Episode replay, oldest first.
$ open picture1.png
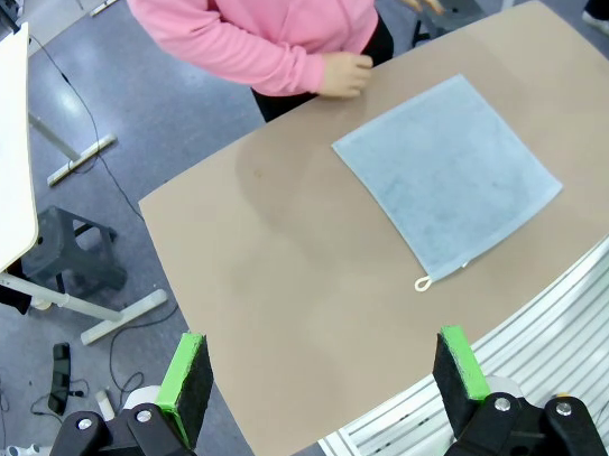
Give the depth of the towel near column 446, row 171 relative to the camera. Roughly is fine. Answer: approximately 75cm
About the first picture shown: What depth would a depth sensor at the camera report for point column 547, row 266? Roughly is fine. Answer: approximately 66cm
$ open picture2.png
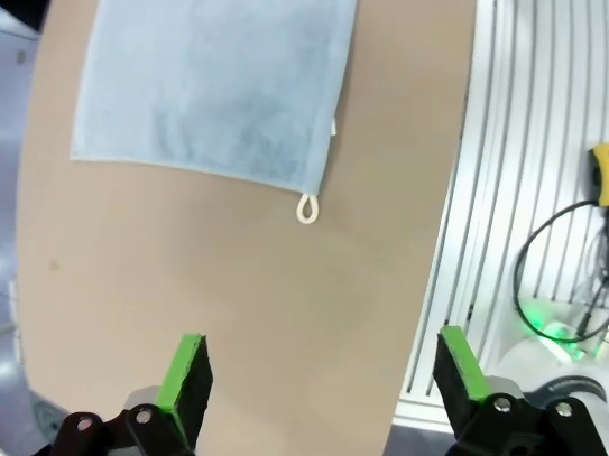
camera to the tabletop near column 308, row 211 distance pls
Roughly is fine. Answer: approximately 42cm
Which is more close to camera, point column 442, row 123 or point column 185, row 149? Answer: point column 442, row 123
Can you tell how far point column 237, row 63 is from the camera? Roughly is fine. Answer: approximately 42cm
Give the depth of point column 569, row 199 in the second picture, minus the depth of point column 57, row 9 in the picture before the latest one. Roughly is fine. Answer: -241cm
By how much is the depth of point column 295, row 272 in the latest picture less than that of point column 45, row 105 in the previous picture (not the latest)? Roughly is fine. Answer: 193cm
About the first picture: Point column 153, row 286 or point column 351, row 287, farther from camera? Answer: point column 153, row 286
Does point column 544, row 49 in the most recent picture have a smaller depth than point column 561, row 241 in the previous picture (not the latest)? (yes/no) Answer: yes
